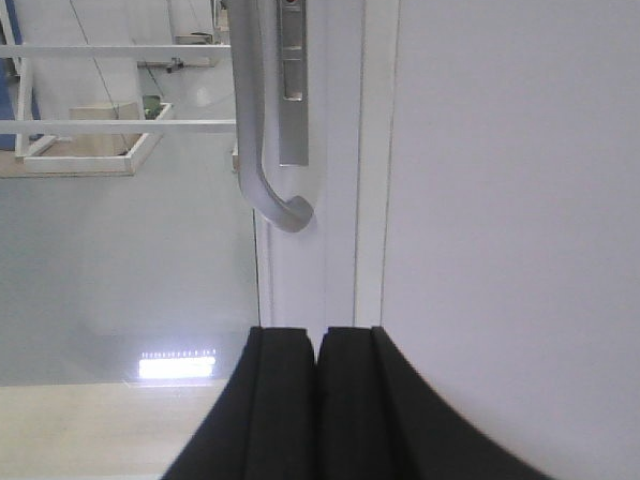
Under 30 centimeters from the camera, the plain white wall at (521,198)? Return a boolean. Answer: false
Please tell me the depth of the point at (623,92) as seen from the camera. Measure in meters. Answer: 0.515
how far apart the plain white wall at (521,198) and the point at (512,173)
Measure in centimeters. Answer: 3.2
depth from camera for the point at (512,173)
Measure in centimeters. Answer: 54.9
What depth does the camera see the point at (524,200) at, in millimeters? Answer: 566
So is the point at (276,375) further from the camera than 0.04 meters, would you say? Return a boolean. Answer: true
